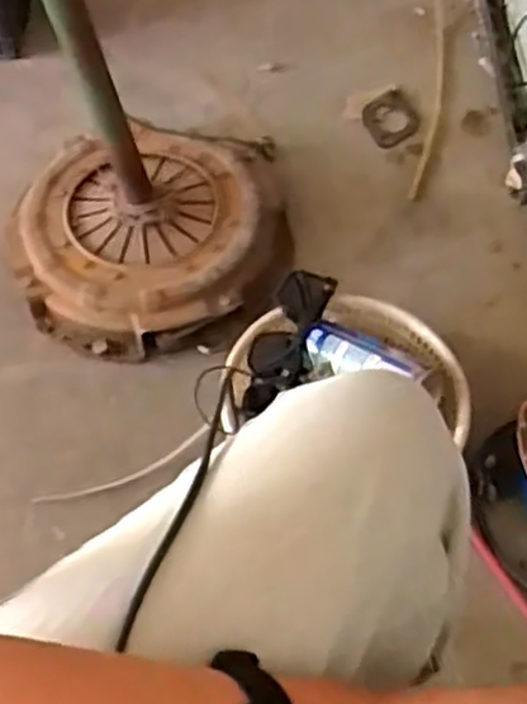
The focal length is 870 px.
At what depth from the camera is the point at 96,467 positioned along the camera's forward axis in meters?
0.951

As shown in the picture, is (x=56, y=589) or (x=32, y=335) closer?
(x=56, y=589)

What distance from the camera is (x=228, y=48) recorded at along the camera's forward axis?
133.1 cm

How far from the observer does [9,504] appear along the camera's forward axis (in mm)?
941

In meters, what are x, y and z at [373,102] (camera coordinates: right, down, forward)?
(0.164, -0.373, 1.274)

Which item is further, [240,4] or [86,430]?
[240,4]

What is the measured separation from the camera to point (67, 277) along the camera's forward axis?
1038 mm

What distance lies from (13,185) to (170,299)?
336mm

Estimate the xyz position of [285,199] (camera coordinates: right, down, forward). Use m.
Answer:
(0.030, -0.203, 1.145)

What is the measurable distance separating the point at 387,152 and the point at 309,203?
16.6 cm

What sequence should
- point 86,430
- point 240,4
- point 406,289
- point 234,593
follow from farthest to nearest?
point 240,4 → point 406,289 → point 86,430 → point 234,593

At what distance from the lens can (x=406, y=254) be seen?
110.6 cm

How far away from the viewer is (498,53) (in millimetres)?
1310

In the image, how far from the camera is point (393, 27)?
1392 mm

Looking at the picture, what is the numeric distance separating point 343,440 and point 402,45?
3.543ft

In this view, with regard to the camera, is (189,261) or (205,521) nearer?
(205,521)

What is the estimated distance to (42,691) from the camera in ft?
1.083

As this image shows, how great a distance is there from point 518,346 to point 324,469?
69.0 cm

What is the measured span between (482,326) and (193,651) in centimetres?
75.2

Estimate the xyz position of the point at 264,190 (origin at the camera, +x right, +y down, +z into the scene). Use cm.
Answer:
(0.1, -21.0, 111.9)

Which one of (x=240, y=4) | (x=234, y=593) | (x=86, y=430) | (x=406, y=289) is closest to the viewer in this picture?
(x=234, y=593)

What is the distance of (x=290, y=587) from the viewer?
16.96 inches

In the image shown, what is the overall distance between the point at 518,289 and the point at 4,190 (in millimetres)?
697
